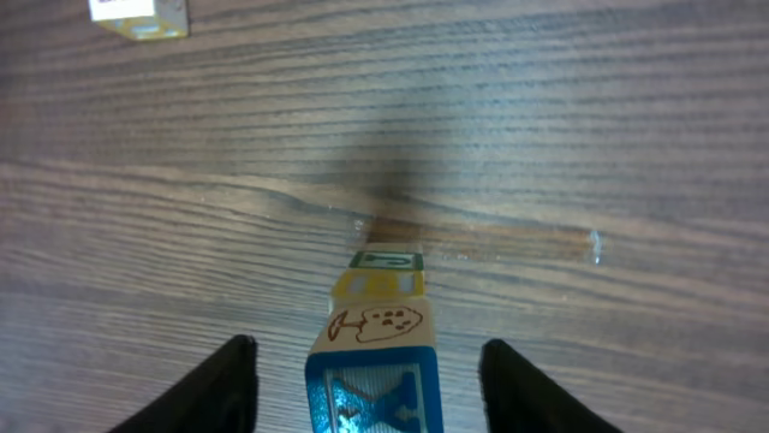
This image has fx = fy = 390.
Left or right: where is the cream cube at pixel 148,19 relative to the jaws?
I'm going with left.
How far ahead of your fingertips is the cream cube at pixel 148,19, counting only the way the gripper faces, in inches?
Close to 5.1 in.
